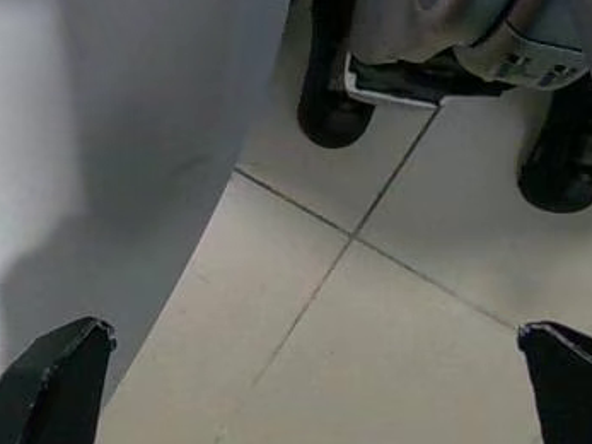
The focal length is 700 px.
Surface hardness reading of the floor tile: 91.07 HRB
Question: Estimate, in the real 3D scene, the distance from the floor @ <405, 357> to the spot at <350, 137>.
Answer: Approx. 257 mm.

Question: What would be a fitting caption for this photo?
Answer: Looking down at pale floor tiles

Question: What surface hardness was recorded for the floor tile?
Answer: The recorded surface hardness was 91.07 HRB.

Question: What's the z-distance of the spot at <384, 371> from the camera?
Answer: Approx. 734 mm.

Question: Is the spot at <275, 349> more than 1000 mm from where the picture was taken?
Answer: No.

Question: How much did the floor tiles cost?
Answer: The photo can't show that.

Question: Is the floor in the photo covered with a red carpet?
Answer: No, the floor isn't covered with a red carpet.

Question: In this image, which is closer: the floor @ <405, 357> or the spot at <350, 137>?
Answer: The spot at <350, 137>.

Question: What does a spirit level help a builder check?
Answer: It helps check whether a surface is perfectly horizontal or vertical.

